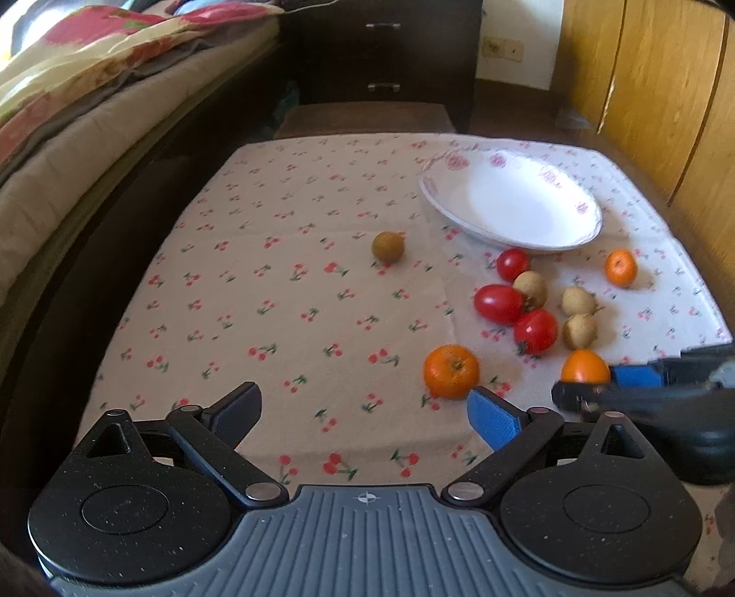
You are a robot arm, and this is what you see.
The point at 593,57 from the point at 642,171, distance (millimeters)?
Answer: 485 mm
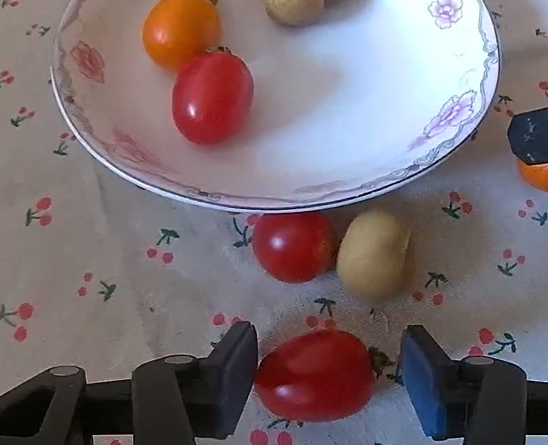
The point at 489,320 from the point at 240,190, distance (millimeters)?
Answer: 103 mm
